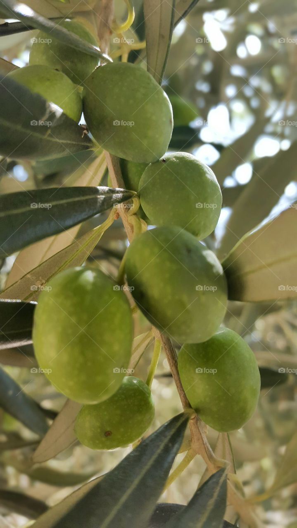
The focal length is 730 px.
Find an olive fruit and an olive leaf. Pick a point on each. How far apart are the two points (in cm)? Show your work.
Olive fruit: at (83, 334), depth ≈ 12.2 cm
Olive leaf: at (58, 433), depth ≈ 18.5 cm
Difference in the image plane ≈ 3.3 cm
Depth difference = 18.5 - 12.2 = 6.3 cm
Total distance = √(difference in the image plane² + depth difference²) = √(3.3² + 6.3²) = 7.1 cm
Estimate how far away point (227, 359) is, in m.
0.142
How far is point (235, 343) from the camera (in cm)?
14.5
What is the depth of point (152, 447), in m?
0.142
